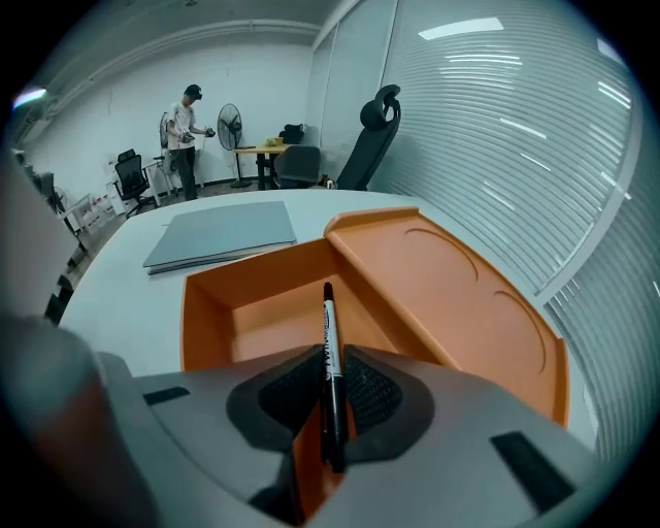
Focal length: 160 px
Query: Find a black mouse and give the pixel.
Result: I can't spot any black mouse.
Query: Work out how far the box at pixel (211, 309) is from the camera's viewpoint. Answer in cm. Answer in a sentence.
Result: The depth at the box at pixel (211, 309) is 11.0 cm.
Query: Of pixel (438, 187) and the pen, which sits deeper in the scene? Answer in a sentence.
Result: Of pixel (438, 187) and the pen, the one with the larger depth is pixel (438, 187).
